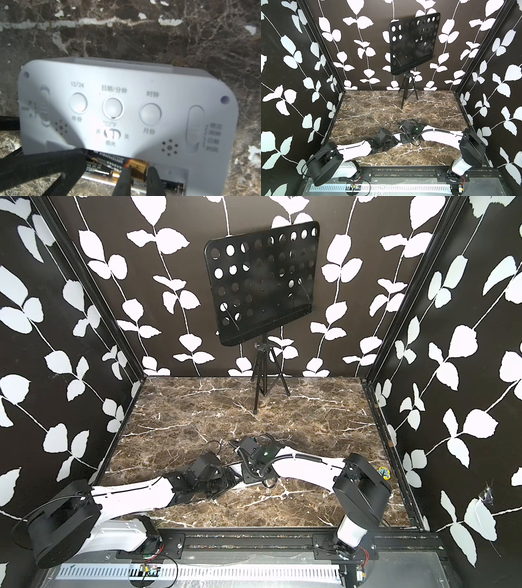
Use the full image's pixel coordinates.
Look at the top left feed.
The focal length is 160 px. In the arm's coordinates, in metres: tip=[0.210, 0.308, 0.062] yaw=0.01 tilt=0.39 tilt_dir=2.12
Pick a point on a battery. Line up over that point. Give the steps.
Battery: at (135, 164)
Where the gripper would land: (138, 174)
Offset right in the picture ≈ -0.002 m
Offset up in the picture ≈ 0.005 m
Picture right, in the arm's axes = (cos(yaw), sin(yaw)) = (cos(0.01), sin(0.01)) = (1.000, 0.010)
Picture up, in the arm's axes = (-sin(yaw), cos(yaw)) = (-0.010, 1.000)
Move = offset right * picture right + offset up * picture up = -0.002 * (1.000, 0.010) + 0.005 * (-0.010, 1.000) = (-0.002, 0.005) m
Target = tip + move = (0.210, 0.308) + (-0.002, 0.005) = (0.208, 0.313) m
Length of the move = sqrt((-0.002)^2 + 0.005^2) = 0.005 m
Lined up before the move (within 0.02 m)? 0.005 < 0.02, so yes
